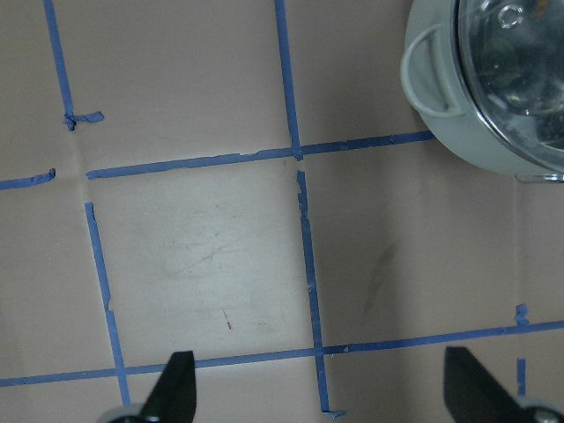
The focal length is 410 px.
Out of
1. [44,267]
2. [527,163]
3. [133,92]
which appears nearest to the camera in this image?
[527,163]

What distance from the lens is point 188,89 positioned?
0.436 m

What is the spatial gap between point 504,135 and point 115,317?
44.5 cm

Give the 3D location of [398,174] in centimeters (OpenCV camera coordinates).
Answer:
(12.5, -4.1, 45.0)

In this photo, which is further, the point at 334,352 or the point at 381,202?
the point at 334,352

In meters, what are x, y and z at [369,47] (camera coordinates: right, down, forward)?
(0.088, -0.172, 0.428)

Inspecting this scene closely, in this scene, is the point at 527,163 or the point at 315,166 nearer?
the point at 527,163

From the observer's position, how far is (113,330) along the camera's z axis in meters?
0.483

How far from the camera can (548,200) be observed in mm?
454

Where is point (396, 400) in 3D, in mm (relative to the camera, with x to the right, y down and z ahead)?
(134, 232, 497)

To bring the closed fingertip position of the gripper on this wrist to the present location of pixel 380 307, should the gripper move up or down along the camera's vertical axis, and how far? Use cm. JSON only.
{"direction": "down", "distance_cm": 5.5}

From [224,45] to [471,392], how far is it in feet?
1.311

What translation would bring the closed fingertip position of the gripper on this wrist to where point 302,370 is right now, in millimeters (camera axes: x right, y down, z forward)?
(8, 134, 330)

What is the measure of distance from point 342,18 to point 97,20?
0.837 ft

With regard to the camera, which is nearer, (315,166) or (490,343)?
(315,166)

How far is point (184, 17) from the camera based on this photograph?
0.423 metres

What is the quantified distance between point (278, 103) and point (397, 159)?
14.3cm

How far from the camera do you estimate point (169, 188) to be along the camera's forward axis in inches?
17.87

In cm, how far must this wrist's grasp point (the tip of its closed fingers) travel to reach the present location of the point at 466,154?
27.6

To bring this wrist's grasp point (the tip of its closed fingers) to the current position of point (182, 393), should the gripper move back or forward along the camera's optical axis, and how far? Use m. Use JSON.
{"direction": "back", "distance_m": 0.030}

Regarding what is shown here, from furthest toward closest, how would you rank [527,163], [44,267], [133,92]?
[44,267] > [133,92] > [527,163]

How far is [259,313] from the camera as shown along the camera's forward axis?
0.479 meters

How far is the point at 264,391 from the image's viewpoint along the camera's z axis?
1.626 feet

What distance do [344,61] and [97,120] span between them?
27.3 centimetres

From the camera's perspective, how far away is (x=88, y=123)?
442mm

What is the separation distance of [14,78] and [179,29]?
18.6 cm

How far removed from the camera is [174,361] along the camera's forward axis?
0.136 m
